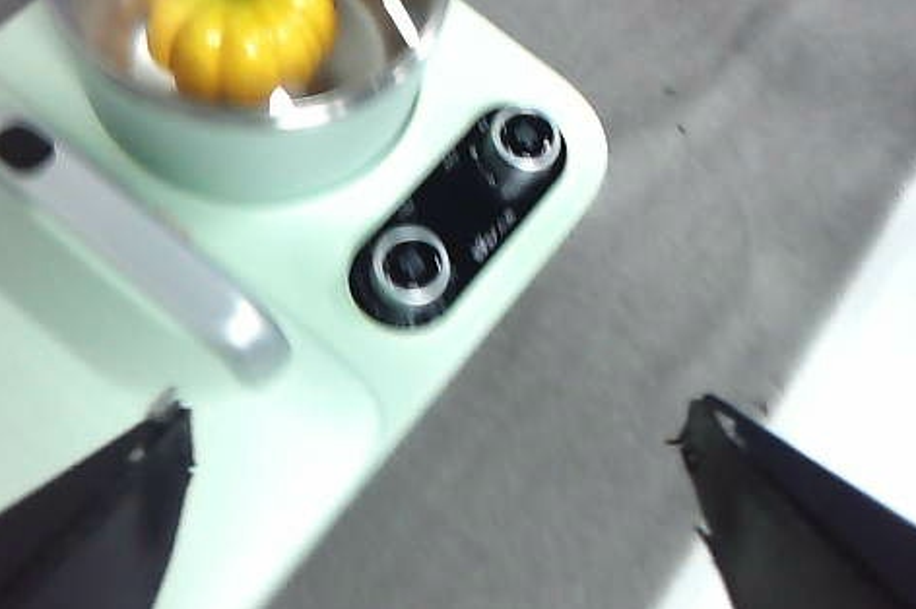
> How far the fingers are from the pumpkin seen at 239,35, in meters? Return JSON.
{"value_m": 0.270}
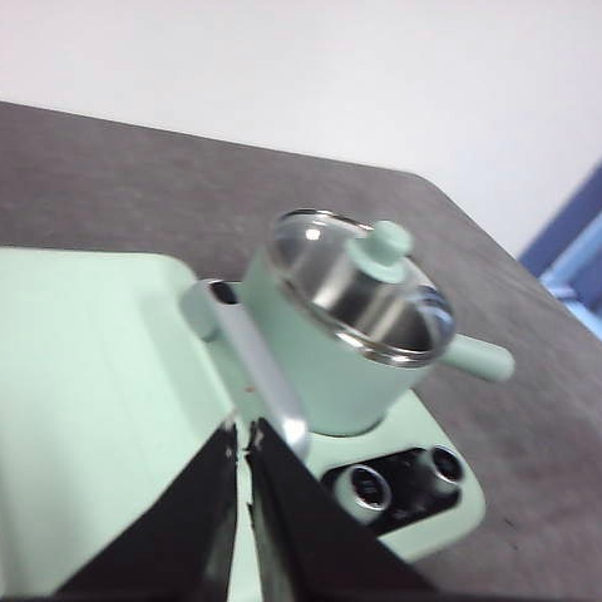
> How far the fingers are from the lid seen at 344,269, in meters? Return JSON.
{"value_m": 0.301}
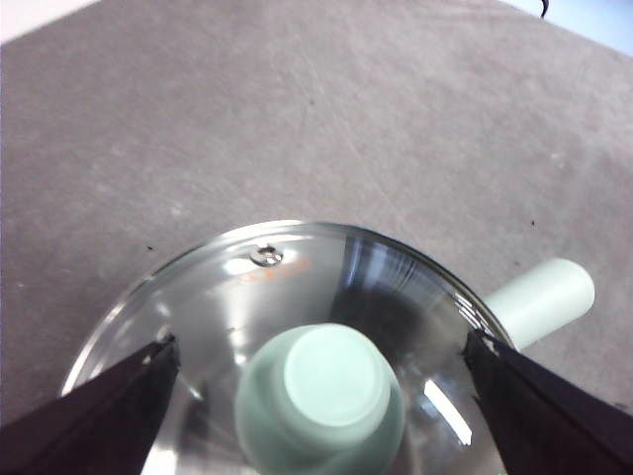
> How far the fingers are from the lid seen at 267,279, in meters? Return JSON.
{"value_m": 0.055}
